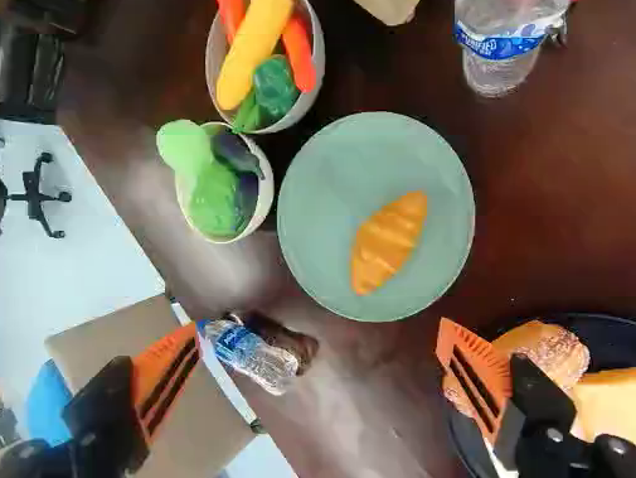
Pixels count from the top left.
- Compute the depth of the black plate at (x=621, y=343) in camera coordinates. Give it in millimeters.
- About 289 millimeters
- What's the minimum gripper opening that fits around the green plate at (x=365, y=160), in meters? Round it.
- About 0.25 meters
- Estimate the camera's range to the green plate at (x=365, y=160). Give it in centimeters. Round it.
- About 37 centimeters
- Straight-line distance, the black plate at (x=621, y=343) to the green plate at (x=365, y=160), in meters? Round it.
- About 0.32 meters
